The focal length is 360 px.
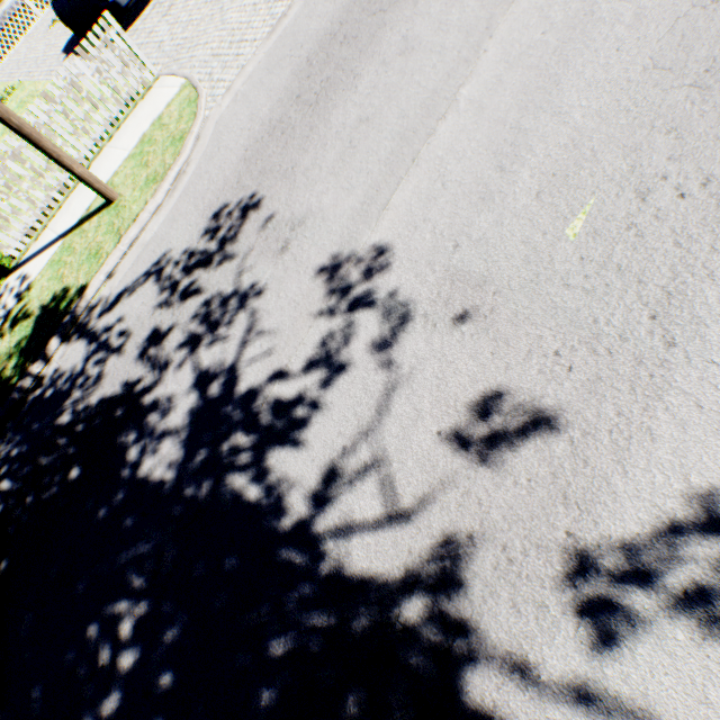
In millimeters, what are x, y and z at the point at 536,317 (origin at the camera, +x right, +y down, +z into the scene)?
(1513, -363, 3094)

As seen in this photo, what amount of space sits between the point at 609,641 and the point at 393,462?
1.76m

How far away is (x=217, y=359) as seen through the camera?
4410 mm

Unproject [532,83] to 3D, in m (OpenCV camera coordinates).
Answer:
(1.93, -3.08, 4.02)

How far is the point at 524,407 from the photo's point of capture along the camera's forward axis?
2.88 metres

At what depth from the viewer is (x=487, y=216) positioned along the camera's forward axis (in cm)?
363

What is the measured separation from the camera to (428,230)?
12.7 ft

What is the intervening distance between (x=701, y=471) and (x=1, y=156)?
37.4ft

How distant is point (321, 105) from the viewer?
5.46 m

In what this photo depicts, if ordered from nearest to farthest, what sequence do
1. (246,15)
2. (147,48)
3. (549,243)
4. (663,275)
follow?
1. (663,275)
2. (549,243)
3. (246,15)
4. (147,48)

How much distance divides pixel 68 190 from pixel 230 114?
14.7ft

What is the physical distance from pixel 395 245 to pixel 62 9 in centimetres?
1638

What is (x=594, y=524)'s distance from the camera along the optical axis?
2.45m

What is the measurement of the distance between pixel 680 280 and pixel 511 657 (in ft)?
9.80

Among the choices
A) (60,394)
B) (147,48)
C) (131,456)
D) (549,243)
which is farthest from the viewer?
(147,48)

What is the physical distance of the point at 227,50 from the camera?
7.46 meters

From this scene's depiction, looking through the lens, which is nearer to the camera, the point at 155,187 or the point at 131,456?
the point at 131,456

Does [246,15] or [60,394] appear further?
[246,15]

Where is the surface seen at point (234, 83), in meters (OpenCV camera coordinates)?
(-2.38, -5.25, 6.84)

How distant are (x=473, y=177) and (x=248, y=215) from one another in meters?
3.15

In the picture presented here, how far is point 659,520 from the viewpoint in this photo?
2.33 metres

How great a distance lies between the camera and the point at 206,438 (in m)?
4.04

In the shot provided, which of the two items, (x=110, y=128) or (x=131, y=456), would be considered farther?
(x=110, y=128)
